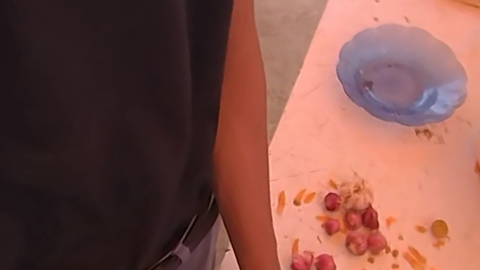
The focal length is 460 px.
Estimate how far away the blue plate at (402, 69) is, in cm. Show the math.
Edge pixels: (336, 74), (466, 74)
Physical size ≈ 19.8 cm
Apparent size = 466 - 336 = 130 px
Depth = focal length * physical size / apparent size = 460 * 19.8 / 130 = 70.1 cm
